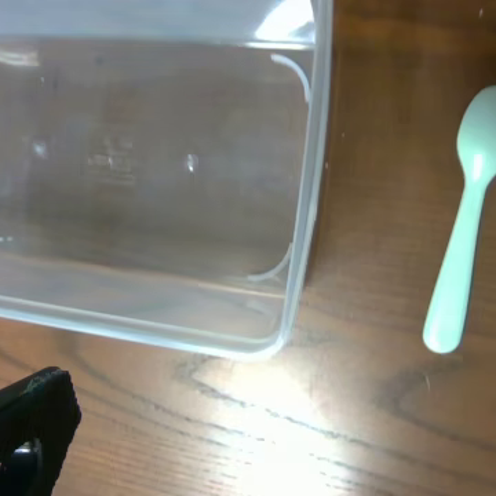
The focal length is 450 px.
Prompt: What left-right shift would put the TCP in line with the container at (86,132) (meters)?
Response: 0.140m to the left to line up with the container at (86,132).

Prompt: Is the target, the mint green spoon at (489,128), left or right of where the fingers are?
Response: Right, judging by the image.

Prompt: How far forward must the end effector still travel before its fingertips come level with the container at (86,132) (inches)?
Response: Approx. 9.7in.

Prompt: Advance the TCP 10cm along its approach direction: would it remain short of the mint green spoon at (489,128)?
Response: Yes

